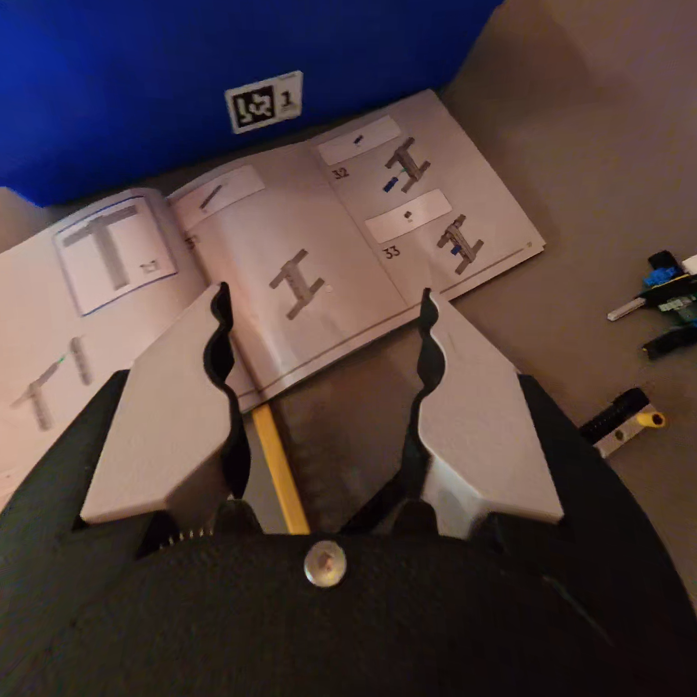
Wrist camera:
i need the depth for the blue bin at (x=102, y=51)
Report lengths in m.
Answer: That's 0.116m.
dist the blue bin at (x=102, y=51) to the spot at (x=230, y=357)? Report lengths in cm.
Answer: roughly 12.2cm
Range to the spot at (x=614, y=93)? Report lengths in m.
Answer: Looks like 0.244m.
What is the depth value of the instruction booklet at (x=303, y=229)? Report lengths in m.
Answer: The depth is 0.193m.
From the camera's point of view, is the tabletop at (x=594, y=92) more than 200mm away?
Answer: Yes
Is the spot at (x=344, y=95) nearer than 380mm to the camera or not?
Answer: Yes
